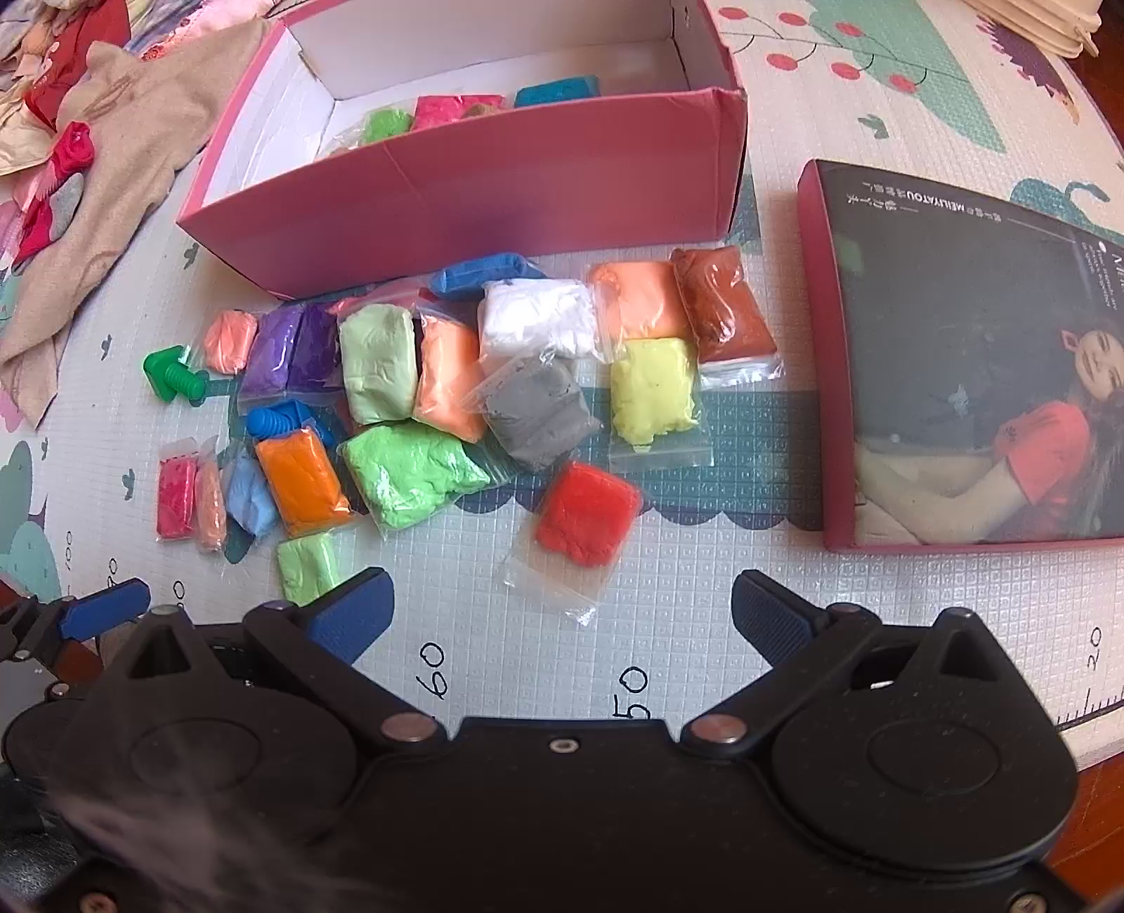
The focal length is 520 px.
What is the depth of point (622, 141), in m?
0.187
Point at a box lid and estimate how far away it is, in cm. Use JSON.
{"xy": [970, 366], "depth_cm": 19.6}
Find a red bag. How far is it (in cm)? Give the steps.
Location: (589, 513)
Opposite edges: (564, 558), (608, 473)
Size in the image = √((608 - 564)² + (558 - 473)²) = 96 px
Physical size ≈ 4.5 cm
Distance = focal length · physical size / size in the image = 520 · 4.5 / 96 = 24.4 cm
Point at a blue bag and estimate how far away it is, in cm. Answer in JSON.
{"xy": [559, 92], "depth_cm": 25.9}
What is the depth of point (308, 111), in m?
0.308
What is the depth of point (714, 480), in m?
0.241
